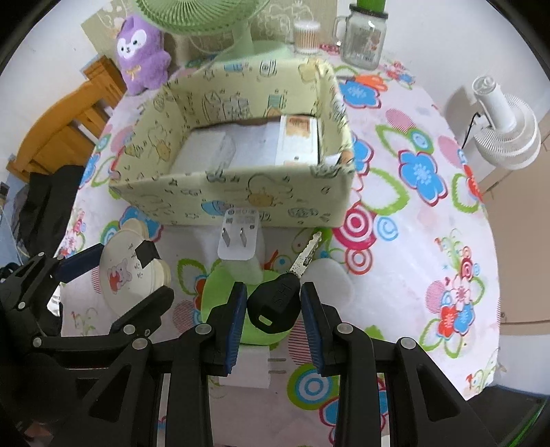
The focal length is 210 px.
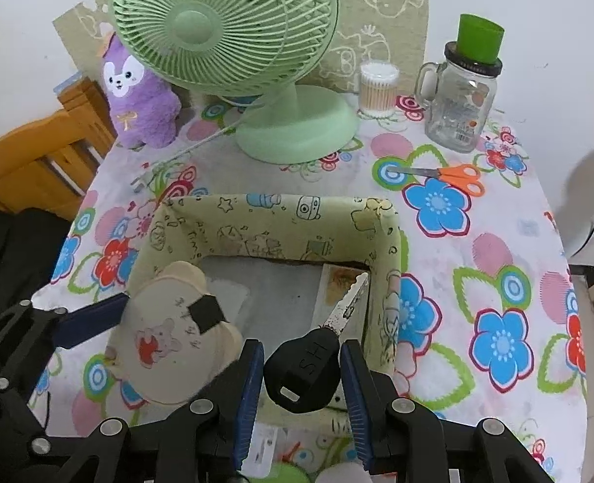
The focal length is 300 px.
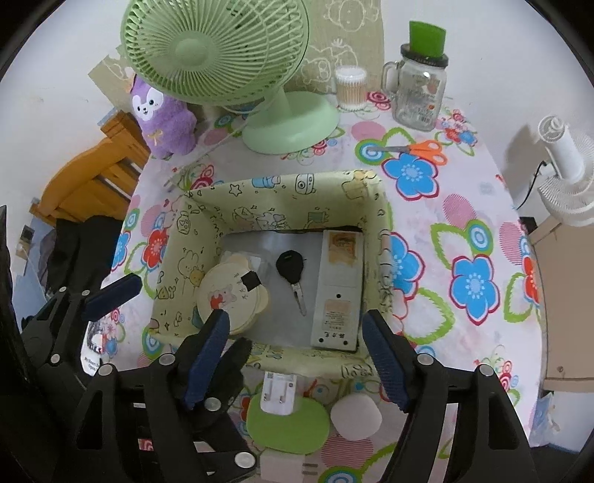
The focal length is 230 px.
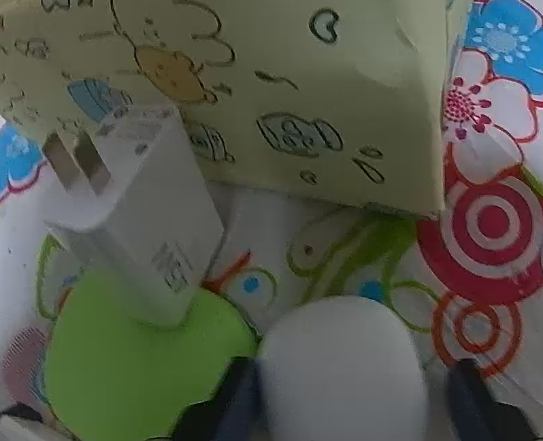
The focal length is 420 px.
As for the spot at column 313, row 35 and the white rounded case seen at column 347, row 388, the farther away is the white rounded case seen at column 347, row 388.
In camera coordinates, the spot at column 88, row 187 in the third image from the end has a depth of sixty-three centimetres.
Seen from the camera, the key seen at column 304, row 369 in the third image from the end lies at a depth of eleven centimetres.
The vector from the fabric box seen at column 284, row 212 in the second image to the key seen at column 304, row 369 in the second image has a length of fourteen centimetres.
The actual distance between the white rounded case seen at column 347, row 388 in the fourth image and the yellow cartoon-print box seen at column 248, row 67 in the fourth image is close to eight centimetres.
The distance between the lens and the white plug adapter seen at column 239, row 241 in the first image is fifteen centimetres.
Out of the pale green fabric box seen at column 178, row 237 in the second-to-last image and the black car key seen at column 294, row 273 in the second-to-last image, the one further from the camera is the black car key.
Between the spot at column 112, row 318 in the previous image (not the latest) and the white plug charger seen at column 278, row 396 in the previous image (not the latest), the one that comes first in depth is the white plug charger seen at column 278, row 396 in the previous image (not the latest).
